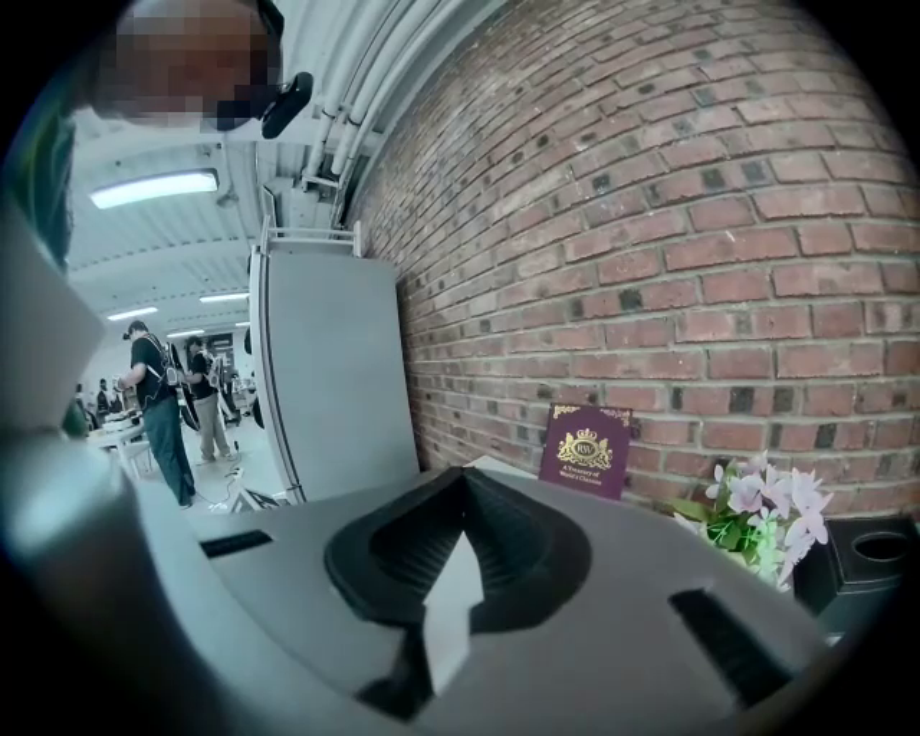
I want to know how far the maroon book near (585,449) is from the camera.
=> around 33.5 cm
